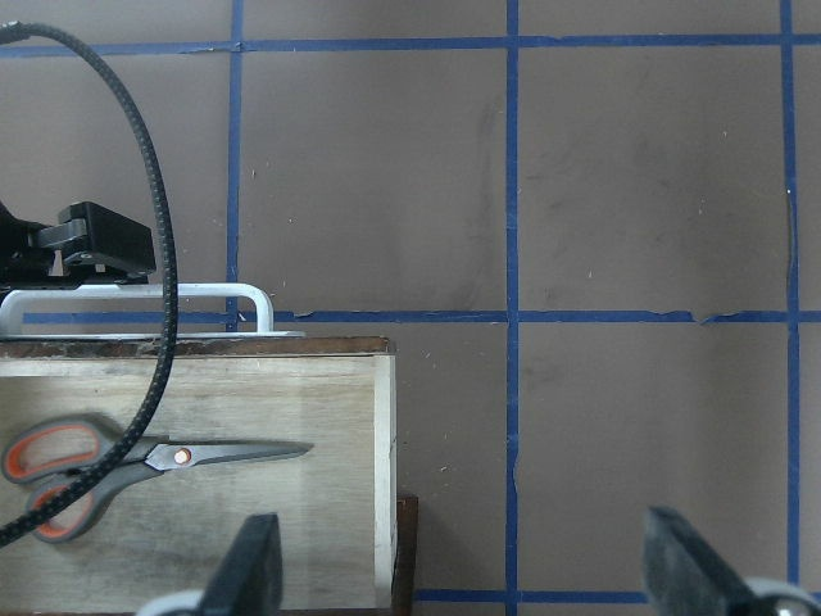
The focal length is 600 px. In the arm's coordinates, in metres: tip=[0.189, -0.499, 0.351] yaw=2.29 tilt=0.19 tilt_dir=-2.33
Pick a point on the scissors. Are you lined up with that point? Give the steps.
Scissors: pixel (53, 452)
Going straight down, the gripper lands at: (440, 412)
Offset right in the picture ≈ -0.253 m
Offset up in the picture ≈ -0.010 m
Picture right, in the arm's axes = (cos(yaw), sin(yaw)) = (cos(2.29), sin(2.29)) = (-0.659, 0.752)
Picture up, in the arm's axes = (-sin(yaw), cos(yaw)) = (-0.752, -0.659)
Move = offset right × picture right + offset up × picture up = -0.253 × (-0.659, 0.752) + (-0.010) × (-0.752, -0.659) = (0.174, -0.184) m
Target = tip + move = (0.189, -0.499) + (0.174, -0.184) = (0.363, -0.683) m
Length of the move = √(0.174² + (-0.184)²) = 0.253 m
Lined up (within 0.02 m)? 0.253 ≥ 0.02, so no
